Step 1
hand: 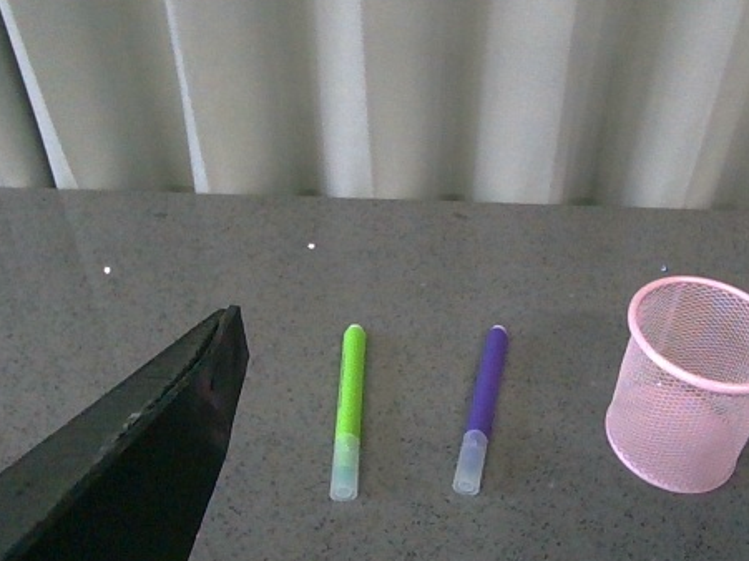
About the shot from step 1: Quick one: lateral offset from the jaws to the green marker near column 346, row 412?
Best guess: 0.072 metres left.
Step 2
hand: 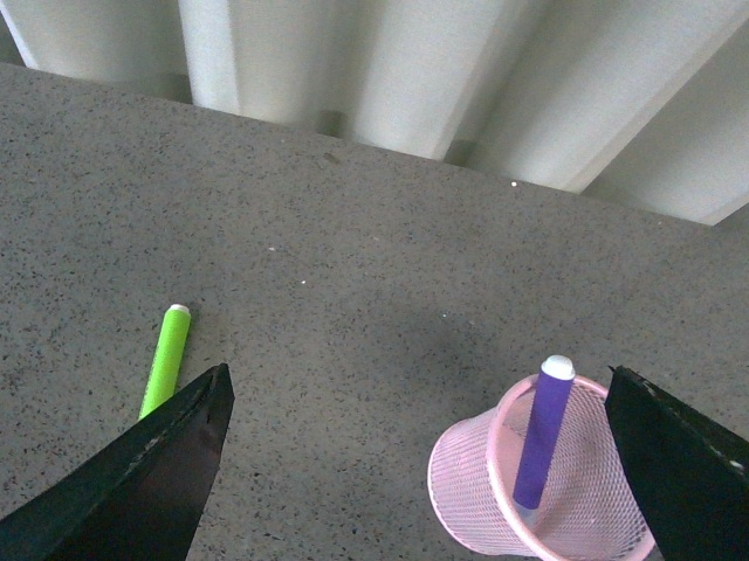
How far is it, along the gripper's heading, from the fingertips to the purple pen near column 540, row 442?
It's 0.081 metres.
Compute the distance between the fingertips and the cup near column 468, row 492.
0.157 metres from the fingertips.
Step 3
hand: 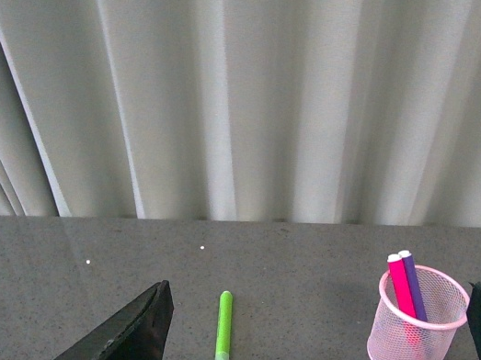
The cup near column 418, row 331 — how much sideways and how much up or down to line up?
I'd say 0.119 metres right and 0.194 metres down.
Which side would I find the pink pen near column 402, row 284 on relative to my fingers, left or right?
Right, I think.
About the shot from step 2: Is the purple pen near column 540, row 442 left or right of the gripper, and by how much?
I'd say 0.072 metres right.
